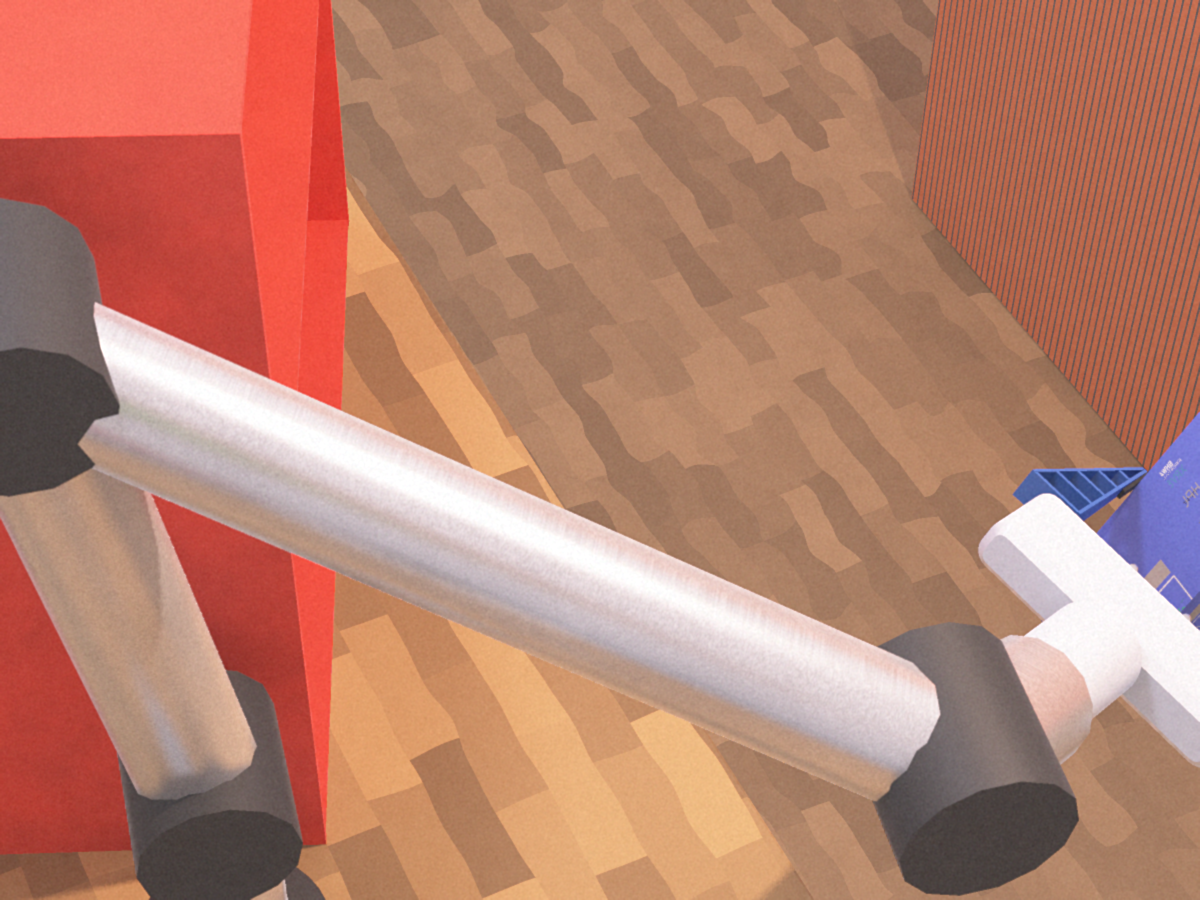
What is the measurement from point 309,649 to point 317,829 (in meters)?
0.13

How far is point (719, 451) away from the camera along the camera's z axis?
2.75 m

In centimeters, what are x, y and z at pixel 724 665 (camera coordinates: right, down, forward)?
(5.0, 8.6, 98.4)

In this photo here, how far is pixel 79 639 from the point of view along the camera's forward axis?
1044mm

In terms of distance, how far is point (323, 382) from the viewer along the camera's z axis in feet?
5.19

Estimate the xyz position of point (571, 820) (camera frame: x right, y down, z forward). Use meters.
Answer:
(-0.016, 0.204, 1.362)

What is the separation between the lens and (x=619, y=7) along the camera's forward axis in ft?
10.83

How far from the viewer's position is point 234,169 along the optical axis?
99.8 cm

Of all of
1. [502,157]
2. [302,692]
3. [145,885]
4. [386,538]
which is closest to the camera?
[386,538]

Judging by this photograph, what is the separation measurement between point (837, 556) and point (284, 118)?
4.498 feet

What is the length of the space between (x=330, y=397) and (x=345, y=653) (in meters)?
0.20

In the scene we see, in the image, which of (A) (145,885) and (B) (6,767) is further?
(B) (6,767)

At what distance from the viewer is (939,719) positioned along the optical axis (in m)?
1.01

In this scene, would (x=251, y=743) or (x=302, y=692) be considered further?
(x=302, y=692)

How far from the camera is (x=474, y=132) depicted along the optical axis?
3120 millimetres

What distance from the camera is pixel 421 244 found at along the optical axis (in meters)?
2.98

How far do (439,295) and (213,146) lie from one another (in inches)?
75.87

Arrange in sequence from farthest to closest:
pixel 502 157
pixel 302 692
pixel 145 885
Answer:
pixel 502 157 > pixel 302 692 > pixel 145 885

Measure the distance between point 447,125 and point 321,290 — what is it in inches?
59.77

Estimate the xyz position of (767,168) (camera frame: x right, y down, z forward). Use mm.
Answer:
(209, -350, 3080)

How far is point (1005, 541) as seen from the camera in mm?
1154

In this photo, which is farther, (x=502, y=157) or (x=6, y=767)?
(x=502, y=157)

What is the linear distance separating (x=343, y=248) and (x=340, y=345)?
0.307 feet
